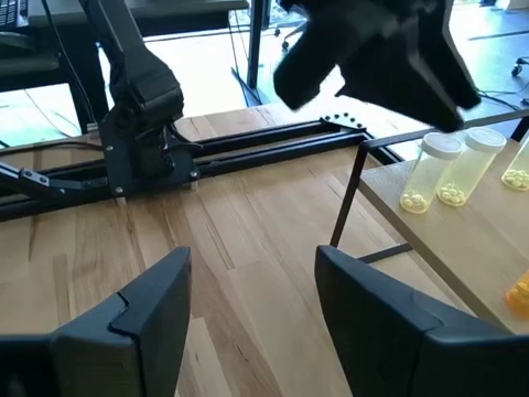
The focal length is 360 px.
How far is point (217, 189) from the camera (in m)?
0.529
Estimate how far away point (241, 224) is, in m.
0.476
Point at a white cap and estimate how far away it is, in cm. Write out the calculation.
Location: (442, 147)
Edges: (422, 142), (460, 150)
Size in pixels = √((460 - 422)² + (150 - 142)²) = 39 px
True size ≈ 2.7 cm
Distance = focal length · true size / size in pixels = 360 · 2.7 / 39 = 24.9 cm
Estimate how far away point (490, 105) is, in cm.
250.1
